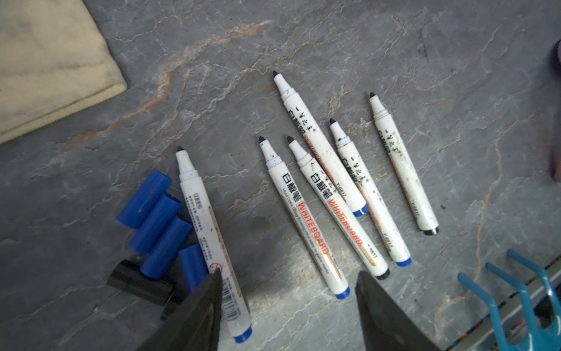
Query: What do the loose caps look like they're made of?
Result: Plastic
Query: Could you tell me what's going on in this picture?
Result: Several uncapped white whiteboard markers lie on a dark grey, veined surface, with loose caps beside them, a folded cloth in one corner and dark gripper fingers at the bottom edge.
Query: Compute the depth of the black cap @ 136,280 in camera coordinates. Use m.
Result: Around 0.119m
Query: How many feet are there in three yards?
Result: There are nine feet in three yards.
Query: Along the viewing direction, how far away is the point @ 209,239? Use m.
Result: Around 0.129m
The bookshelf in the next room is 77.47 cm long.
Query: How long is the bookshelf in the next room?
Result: 77.47 cm
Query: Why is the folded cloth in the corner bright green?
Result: It isn't green; it's beige.
